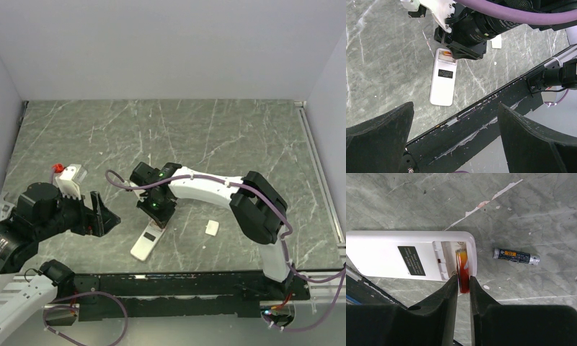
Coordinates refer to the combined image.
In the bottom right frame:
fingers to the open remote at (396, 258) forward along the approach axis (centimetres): 1.5
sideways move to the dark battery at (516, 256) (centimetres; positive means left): -4.9
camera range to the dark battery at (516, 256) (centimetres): 14.2
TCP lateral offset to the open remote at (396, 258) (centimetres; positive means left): +6.4
